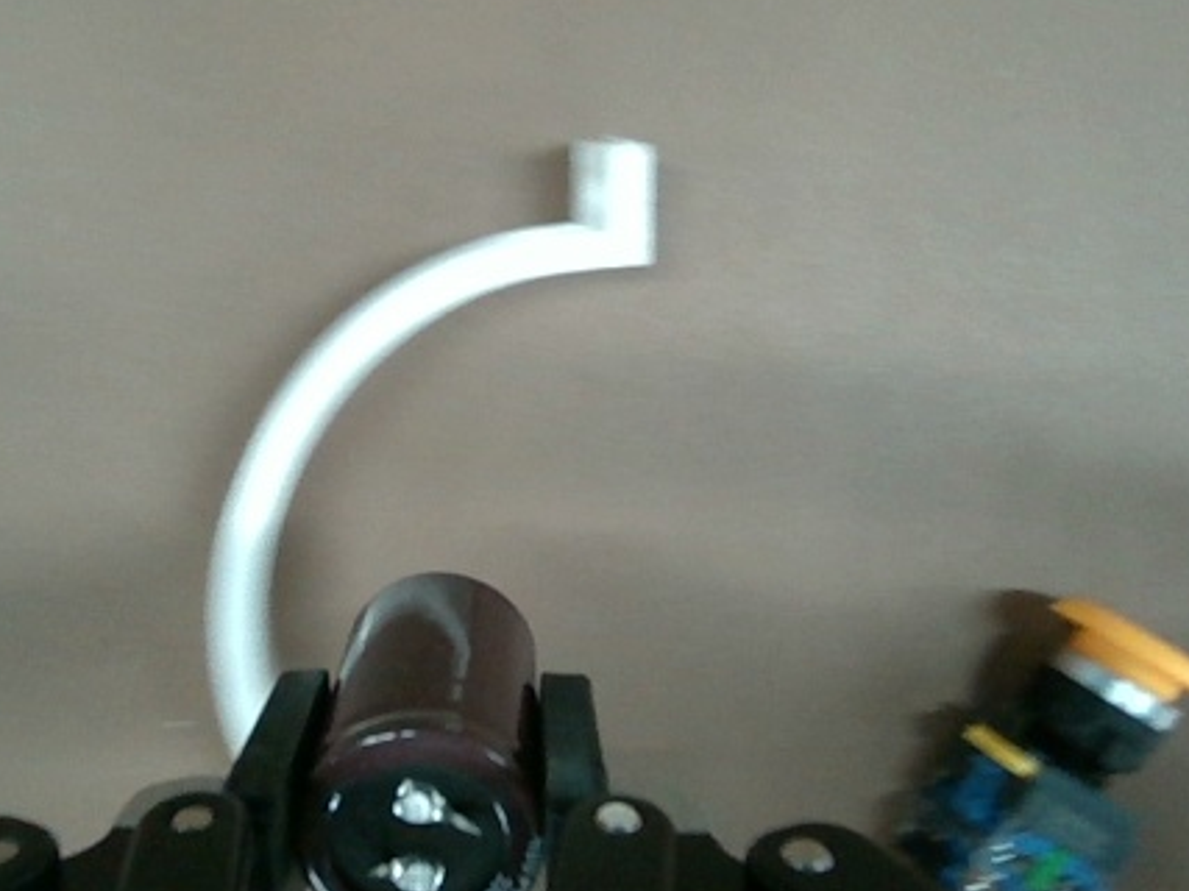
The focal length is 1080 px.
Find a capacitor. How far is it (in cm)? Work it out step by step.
Pixel: (424, 800)
Edges: (318, 757), (533, 757)
Size in pixels = 533 - 318 = 215 px
True size ≈ 2.5 cm
Distance from the camera = focal length · true size / size in pixels = 1080 · 2.5 / 215 = 12.6 cm
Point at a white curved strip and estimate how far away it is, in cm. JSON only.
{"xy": [611, 232], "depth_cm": 22.4}
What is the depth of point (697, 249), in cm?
24.6
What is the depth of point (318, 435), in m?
0.231
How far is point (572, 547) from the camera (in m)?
0.243
